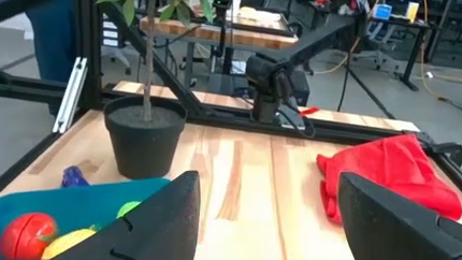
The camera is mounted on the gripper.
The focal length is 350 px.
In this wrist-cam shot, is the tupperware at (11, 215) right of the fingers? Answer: no
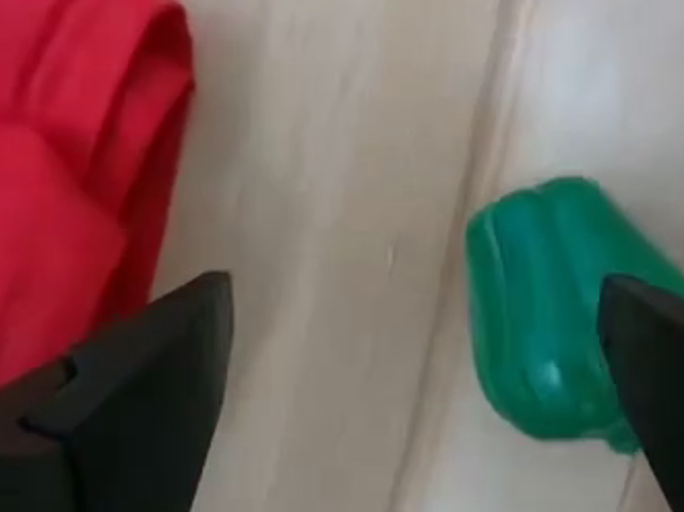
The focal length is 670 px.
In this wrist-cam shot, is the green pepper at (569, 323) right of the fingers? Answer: yes
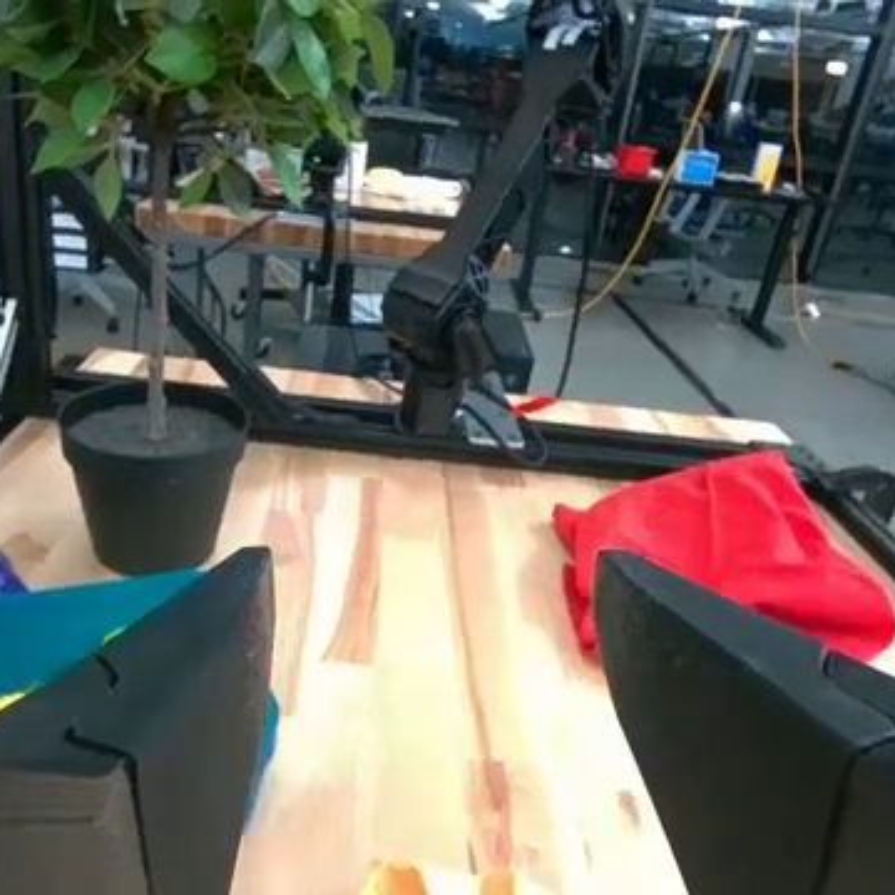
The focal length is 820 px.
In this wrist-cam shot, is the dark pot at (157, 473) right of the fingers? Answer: no
